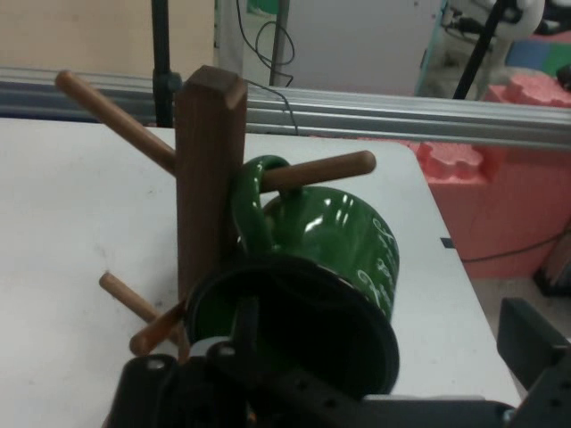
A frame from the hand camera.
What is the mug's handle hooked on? A peg of the wooden stand
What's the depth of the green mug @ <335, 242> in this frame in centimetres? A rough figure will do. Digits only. 22
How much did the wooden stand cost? Can't tell from the photo
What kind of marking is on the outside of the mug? White, script-like lettering
